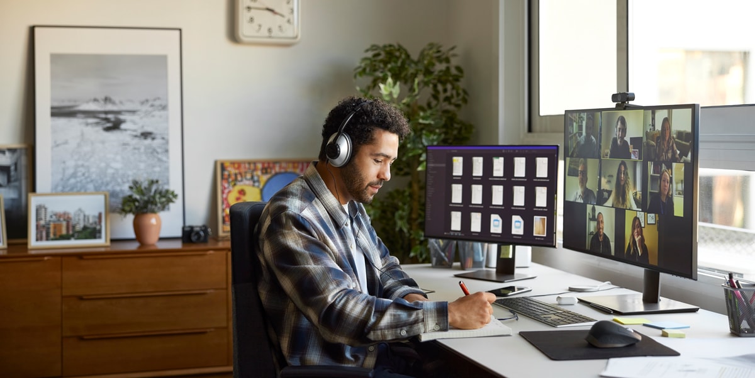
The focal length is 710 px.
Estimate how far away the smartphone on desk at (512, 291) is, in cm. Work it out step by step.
Endpoints: (487, 291), (531, 289)
Physical size ≈ 14.1 cm
Size in the image = √((531 − 487)² + (291 − 289)²) = 44 px
Distance from the camera = focal length × physical size ÷ size in the image = 710 × 14.1 ÷ 44 = 227.5 cm
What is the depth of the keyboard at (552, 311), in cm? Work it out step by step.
Endpoints: (494, 302), (596, 320)
Physical size ≈ 28.4 cm
Size in the image = √((596 − 494)² + (320 − 302)²) = 104 px
Distance from the camera = focal length × physical size ÷ size in the image = 710 × 28.4 ÷ 104 = 193.9 cm
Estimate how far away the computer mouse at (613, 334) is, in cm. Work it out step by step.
Endpoints: (585, 338), (641, 338)
Physical size ≈ 12.7 cm
Size in the image = 641 − 585 = 56 px
Distance from the camera = focal length × physical size ÷ size in the image = 710 × 12.7 ÷ 56 = 161.0 cm
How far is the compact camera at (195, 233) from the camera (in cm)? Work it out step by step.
Endpoints: (182, 234), (210, 234)
Physical size ≈ 14.2 cm
Size in the image = 210 − 182 = 28 px
Distance from the camera = focal length × physical size ÷ size in the image = 710 × 14.2 ÷ 28 = 360.1 cm
